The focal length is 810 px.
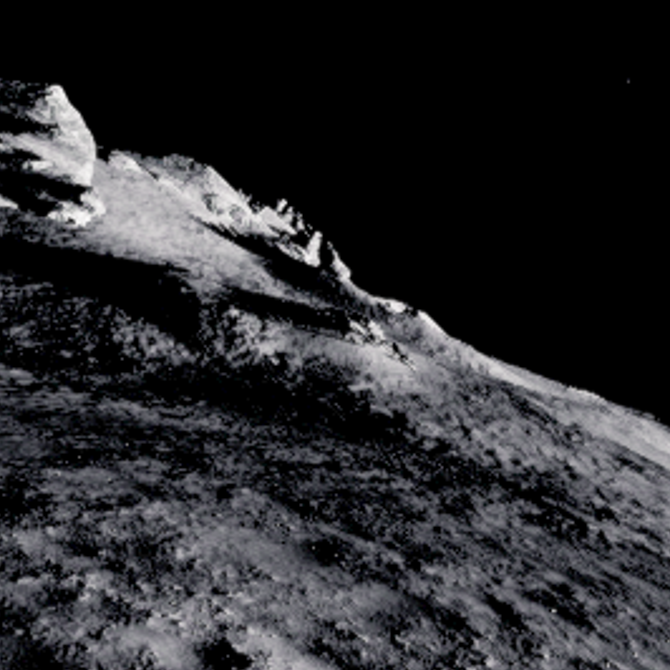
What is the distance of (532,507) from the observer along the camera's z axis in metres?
17.6

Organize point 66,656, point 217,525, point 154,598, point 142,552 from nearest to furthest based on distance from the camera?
point 66,656
point 154,598
point 142,552
point 217,525

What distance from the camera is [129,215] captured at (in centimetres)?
7018

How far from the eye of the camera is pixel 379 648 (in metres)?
6.29

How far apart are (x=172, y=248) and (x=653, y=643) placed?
199 ft

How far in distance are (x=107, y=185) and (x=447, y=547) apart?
7179cm

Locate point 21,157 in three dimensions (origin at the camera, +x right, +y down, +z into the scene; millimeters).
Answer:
(-24054, -14135, 69632)

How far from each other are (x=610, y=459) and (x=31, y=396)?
2711 cm

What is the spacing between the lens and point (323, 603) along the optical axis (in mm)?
7113

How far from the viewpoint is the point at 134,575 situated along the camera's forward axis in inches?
265

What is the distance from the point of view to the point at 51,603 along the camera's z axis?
5.62 m

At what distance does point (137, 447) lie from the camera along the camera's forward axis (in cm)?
1332

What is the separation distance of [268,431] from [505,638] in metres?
13.9

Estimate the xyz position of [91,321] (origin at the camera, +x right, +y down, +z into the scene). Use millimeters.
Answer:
(-9334, -548, 34761)

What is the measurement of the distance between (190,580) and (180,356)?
2731 centimetres

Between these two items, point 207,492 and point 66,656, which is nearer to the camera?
point 66,656

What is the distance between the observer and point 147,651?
16.5 ft

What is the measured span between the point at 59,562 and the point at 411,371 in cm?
3833

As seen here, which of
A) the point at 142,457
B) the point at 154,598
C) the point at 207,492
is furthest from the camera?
the point at 142,457

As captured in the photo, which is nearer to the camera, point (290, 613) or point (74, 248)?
point (290, 613)

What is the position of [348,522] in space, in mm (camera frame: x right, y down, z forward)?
(275, 2535, 11062)

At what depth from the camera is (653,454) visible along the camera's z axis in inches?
1883

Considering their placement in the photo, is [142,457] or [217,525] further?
[142,457]
